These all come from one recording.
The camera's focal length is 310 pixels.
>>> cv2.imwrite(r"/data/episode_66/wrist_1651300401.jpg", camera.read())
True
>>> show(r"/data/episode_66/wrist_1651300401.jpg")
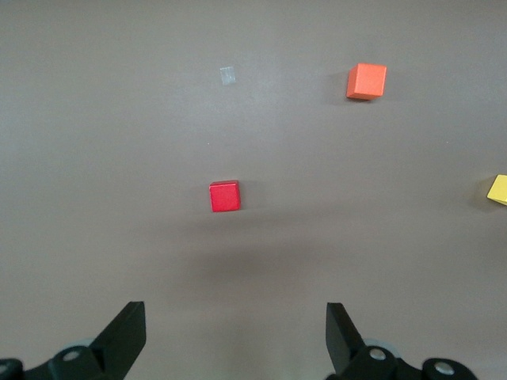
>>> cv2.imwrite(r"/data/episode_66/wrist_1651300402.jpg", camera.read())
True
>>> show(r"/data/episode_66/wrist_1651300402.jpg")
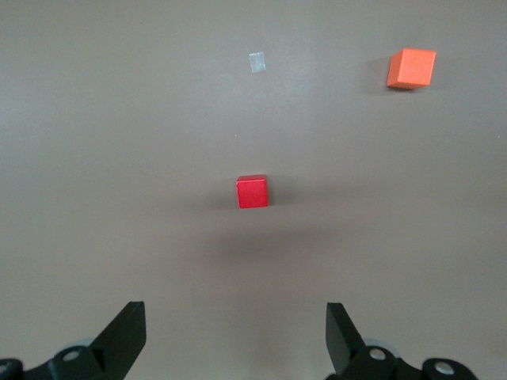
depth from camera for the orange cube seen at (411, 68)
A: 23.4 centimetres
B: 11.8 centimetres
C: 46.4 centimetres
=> C
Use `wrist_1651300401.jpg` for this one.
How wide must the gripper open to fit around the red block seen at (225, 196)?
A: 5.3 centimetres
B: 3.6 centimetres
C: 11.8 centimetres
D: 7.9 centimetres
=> A
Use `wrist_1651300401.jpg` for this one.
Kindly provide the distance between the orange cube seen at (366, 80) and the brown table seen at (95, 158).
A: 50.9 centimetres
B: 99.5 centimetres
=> A
